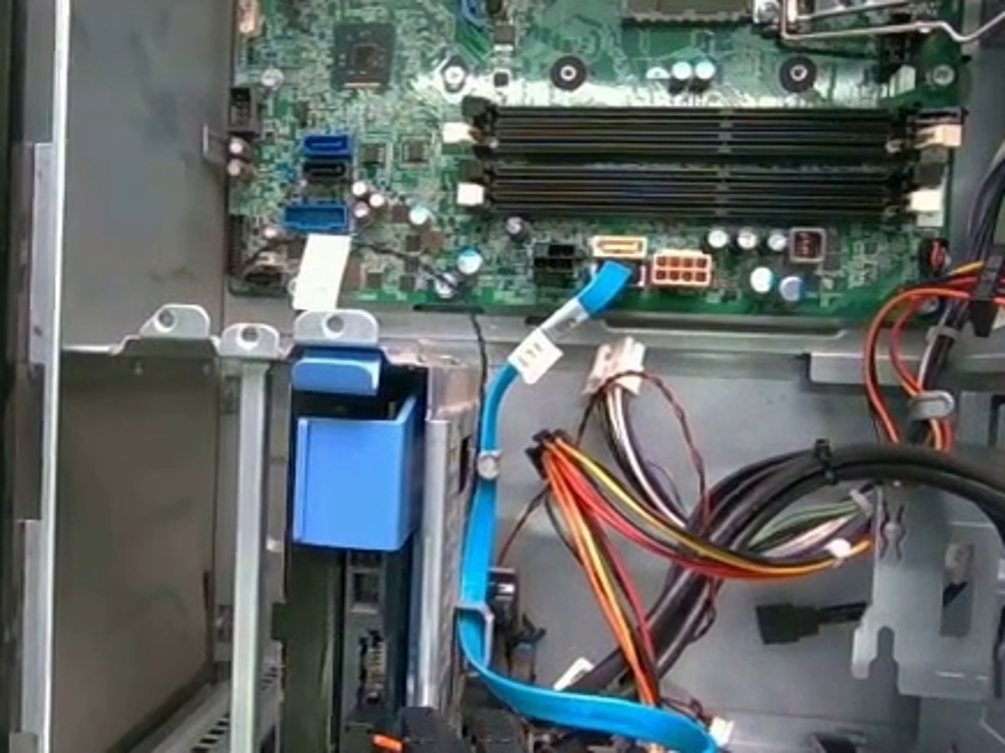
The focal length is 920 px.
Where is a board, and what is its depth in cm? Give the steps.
Position in the image: (384, 49)
Opposite edges: (236, 75), (964, 75)
Apparent size = 964 − 236 = 728 px
True size ≈ 24.3 cm
Distance = focal length × true size ÷ apparent size = 920 × 24.3 ÷ 728 = 30.7 cm
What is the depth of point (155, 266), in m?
0.285
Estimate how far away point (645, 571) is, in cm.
31.3
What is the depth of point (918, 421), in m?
0.279
